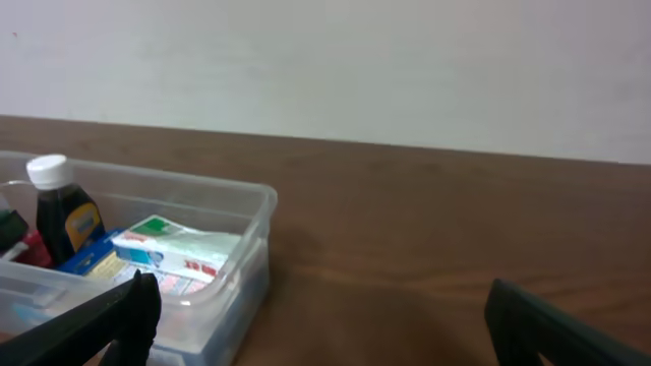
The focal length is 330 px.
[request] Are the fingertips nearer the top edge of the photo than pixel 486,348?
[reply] Yes
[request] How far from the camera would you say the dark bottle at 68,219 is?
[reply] 29.4 cm
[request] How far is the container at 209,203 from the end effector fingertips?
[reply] 23.5 cm
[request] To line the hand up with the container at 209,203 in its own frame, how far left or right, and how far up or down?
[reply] 10.6 cm left, 7.4 cm down
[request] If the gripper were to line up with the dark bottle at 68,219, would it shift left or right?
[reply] Left
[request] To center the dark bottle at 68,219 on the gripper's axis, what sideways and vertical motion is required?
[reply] 22.9 cm left, 8.1 cm down
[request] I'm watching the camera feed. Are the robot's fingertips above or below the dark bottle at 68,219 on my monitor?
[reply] Below
